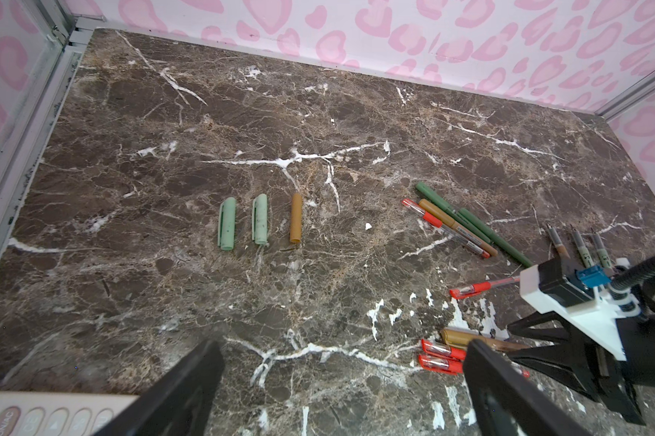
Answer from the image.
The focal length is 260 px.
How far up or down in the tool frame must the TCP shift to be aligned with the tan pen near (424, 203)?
The gripper should go 0.081 m down.
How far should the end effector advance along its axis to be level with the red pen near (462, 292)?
About 0.195 m along the axis.
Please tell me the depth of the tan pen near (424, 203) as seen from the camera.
About 0.382 m from the camera.
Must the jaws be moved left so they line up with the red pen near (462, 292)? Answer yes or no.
No
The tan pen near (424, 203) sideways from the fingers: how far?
Best guess: 0.124 m to the right.
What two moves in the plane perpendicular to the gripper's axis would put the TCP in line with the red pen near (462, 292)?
Go 0.162 m to the right and 0.163 m down.
